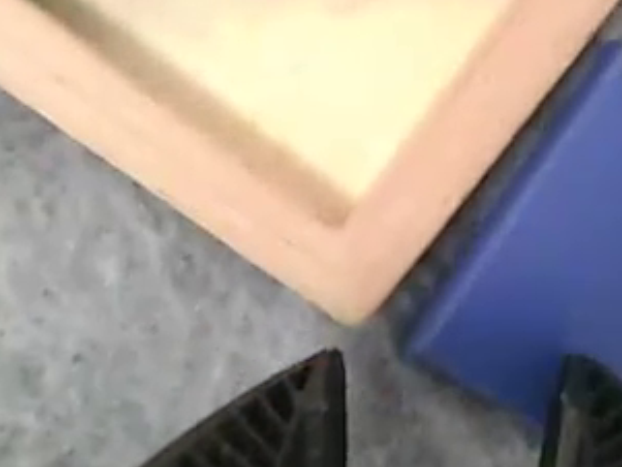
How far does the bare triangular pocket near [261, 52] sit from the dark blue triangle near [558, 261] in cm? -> 4.6
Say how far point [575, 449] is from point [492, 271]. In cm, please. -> 2.4
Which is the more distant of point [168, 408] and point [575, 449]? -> point [168, 408]
